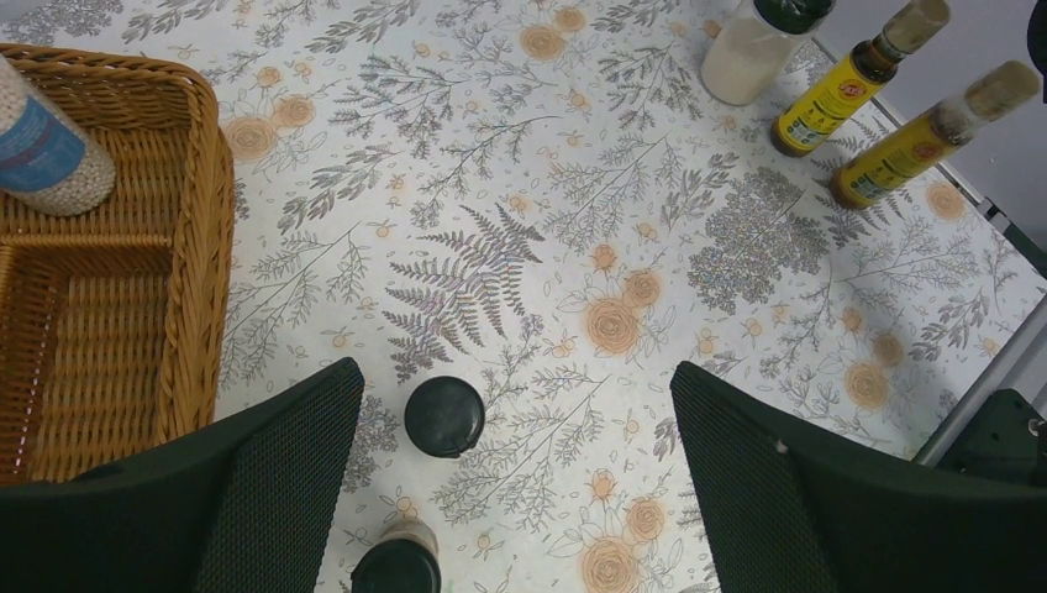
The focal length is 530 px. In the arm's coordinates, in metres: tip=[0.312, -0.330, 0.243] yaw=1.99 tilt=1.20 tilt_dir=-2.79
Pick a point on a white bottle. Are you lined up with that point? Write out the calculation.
White bottle: pixel (772, 25)
Going straight down, the gripper lands at: (475, 418)
Offset right in the image ≈ 0.219 m
Offset up in the image ≈ 0.302 m
Image right, in the arm's axes = (cos(yaw), sin(yaw)) = (cos(1.99), sin(1.99)) = (-0.407, 0.913)
Image up, in the arm's axes = (-sin(yaw), cos(yaw)) = (-0.913, -0.407)
Move = offset right * image right + offset up * image up = 0.219 * (-0.407, 0.913) + 0.302 * (-0.913, -0.407) = (-0.365, 0.077) m
Target = tip + move = (0.312, -0.330) + (-0.365, 0.077) = (-0.053, -0.253) m
Distance to move = sqrt((-0.365)^2 + 0.077^2) = 0.373 m
Lined up (within 0.02 m)? 0.373 >= 0.02, so no
